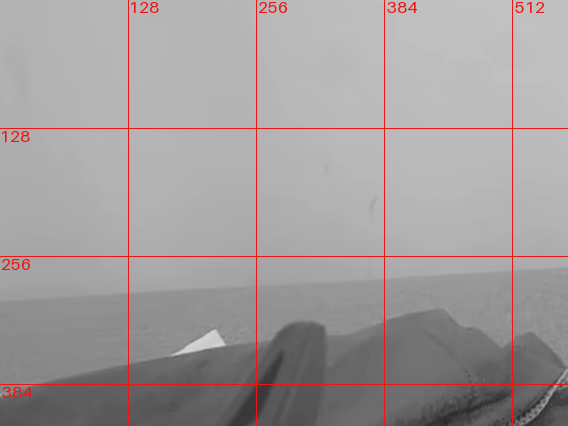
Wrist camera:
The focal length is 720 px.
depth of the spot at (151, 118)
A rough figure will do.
Around 646 mm.

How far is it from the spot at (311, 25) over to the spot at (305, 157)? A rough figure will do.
Somewhere around 102 mm.

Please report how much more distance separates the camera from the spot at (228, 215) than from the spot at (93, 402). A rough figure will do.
405 mm, approximately.

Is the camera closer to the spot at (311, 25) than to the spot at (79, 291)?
Yes.

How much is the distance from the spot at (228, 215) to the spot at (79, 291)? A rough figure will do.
170 mm

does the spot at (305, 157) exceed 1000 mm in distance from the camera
No.

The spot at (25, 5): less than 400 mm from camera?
No.

